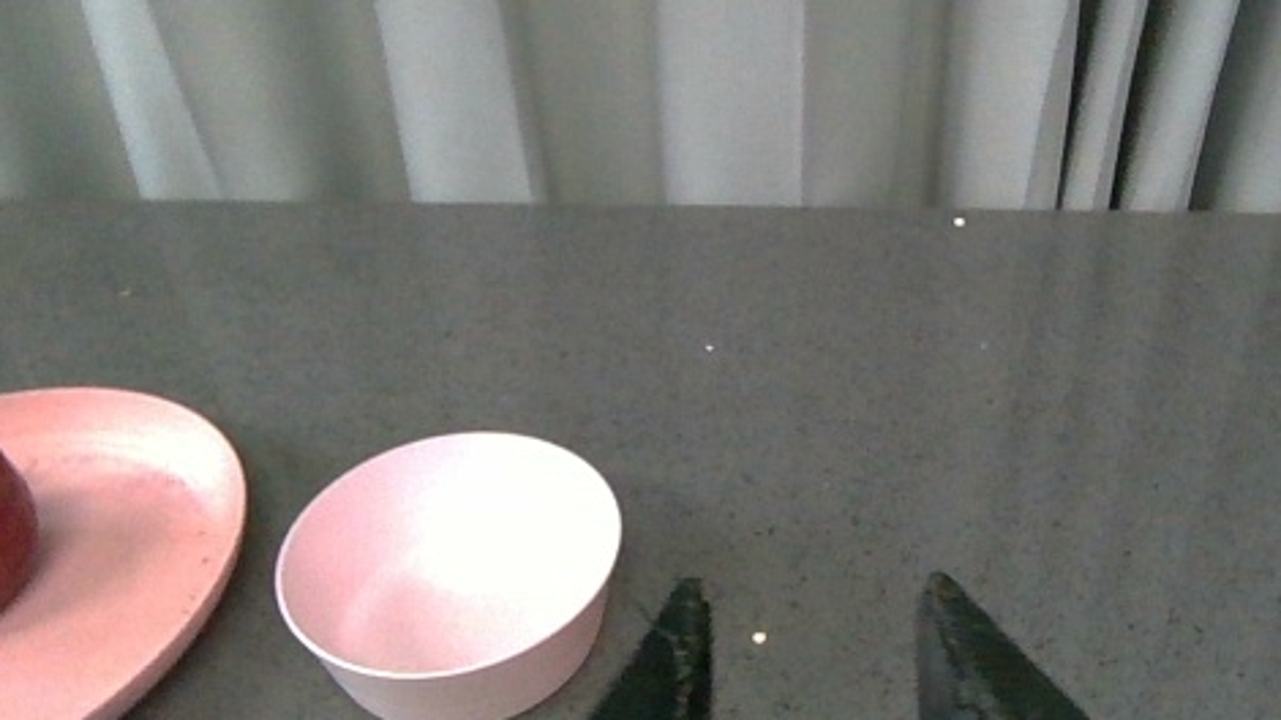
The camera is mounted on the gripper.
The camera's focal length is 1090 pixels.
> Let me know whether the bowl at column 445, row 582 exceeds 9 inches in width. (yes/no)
no
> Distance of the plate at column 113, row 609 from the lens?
Estimated at 16.3 inches.
